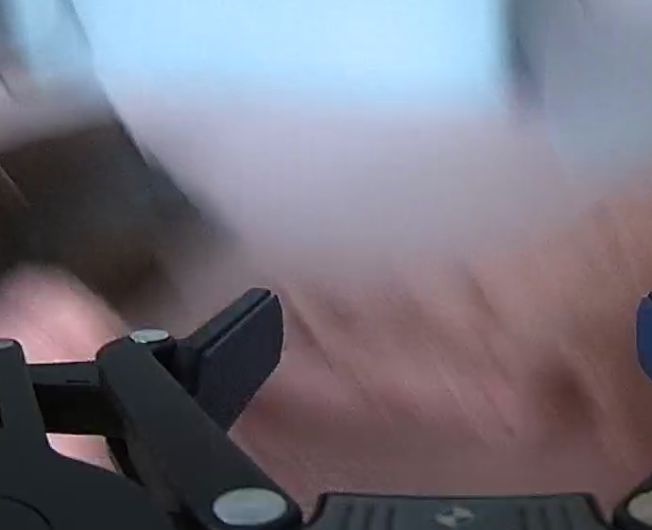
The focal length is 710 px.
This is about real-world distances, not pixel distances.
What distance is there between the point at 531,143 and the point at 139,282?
0.803 ft

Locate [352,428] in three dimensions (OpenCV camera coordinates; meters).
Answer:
(0.007, 0.053, 0.226)

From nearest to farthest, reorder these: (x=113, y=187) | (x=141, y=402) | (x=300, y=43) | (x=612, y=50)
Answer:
(x=141, y=402) → (x=113, y=187) → (x=300, y=43) → (x=612, y=50)

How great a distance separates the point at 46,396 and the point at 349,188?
29.8 cm

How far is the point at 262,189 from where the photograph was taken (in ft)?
1.313

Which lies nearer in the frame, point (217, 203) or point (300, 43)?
point (217, 203)

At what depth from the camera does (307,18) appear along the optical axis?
0.458 metres

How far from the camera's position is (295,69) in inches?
19.05

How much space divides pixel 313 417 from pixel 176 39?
1.262 feet

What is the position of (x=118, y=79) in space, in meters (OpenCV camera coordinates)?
(-0.184, -0.152, 0.580)

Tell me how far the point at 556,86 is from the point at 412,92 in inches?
3.79

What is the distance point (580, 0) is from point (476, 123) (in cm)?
20.6

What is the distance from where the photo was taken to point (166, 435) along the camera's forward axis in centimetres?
8.2

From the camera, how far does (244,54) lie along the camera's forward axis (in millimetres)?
499

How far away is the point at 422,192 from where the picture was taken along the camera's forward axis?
369 millimetres

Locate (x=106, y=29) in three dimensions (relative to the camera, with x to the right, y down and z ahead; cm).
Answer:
(-19.3, -18.9, 55.7)

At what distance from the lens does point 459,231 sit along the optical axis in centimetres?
32.7

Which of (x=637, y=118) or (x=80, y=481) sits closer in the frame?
(x=80, y=481)

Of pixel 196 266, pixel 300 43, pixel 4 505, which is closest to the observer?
pixel 4 505

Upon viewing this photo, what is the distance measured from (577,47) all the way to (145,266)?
0.372 meters

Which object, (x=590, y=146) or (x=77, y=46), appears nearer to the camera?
(x=590, y=146)

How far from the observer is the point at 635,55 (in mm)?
532

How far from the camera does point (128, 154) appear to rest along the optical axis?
0.406 meters
